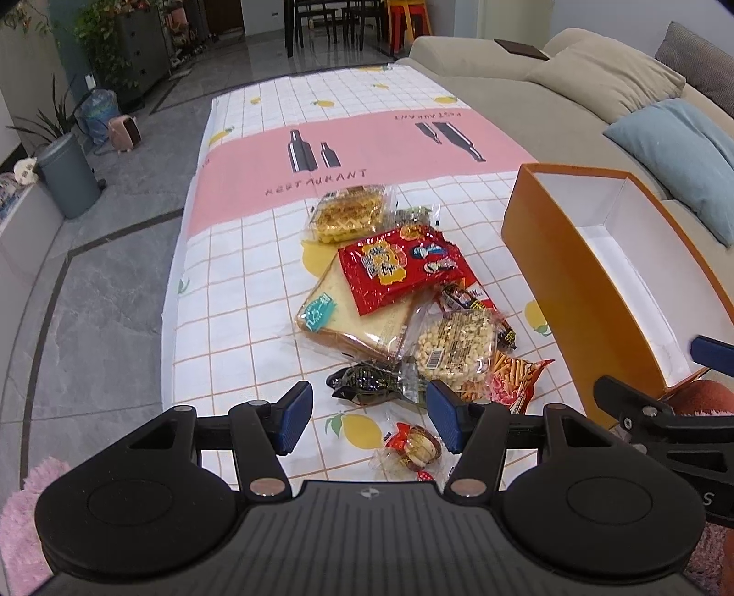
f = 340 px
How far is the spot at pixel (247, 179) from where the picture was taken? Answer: 53.7 centimetres
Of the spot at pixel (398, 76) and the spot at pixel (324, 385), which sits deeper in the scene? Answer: the spot at pixel (398, 76)
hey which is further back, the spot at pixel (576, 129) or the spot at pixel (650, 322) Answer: the spot at pixel (576, 129)
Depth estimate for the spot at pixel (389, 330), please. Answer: 32.7 centimetres
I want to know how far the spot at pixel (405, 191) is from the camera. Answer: 50.1 centimetres
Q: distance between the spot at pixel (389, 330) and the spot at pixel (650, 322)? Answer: 37.1 centimetres
